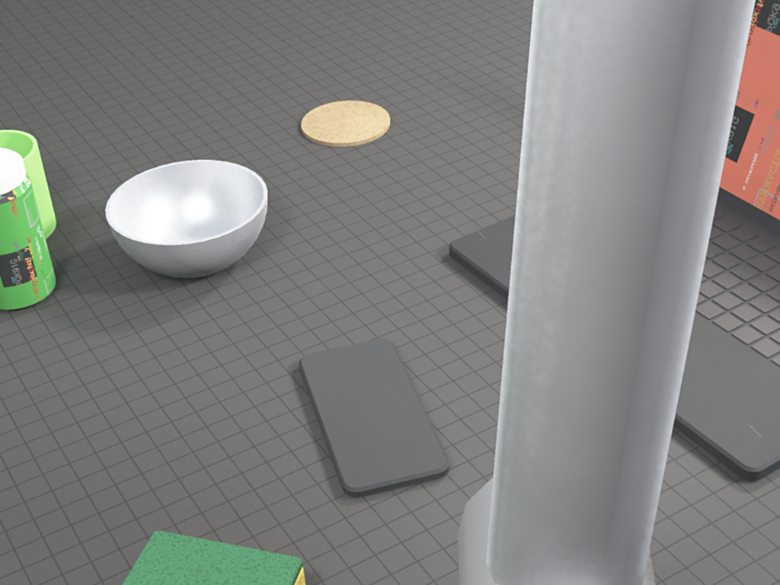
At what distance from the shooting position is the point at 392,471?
2.724ft

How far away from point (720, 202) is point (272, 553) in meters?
0.528

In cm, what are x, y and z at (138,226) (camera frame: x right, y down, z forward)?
(-21.2, -5.6, 106.7)

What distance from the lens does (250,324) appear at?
0.983 metres

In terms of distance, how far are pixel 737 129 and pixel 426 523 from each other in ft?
1.517

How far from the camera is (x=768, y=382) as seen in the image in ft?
2.879

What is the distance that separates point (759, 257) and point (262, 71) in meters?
0.591

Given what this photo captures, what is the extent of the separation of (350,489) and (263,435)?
0.294 ft

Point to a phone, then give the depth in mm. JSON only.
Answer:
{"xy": [372, 418], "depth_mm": 874}

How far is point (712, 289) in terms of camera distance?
96.7 centimetres

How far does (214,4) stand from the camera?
4.933 feet

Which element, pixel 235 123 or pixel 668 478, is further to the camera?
pixel 235 123

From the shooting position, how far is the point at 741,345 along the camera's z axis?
2.993ft

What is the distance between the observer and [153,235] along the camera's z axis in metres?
1.074

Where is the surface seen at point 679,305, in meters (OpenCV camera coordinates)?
(0.109, 0.005, 0.479)

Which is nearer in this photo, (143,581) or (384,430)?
(143,581)

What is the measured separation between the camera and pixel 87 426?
0.895 meters

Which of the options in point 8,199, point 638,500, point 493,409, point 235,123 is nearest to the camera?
point 638,500
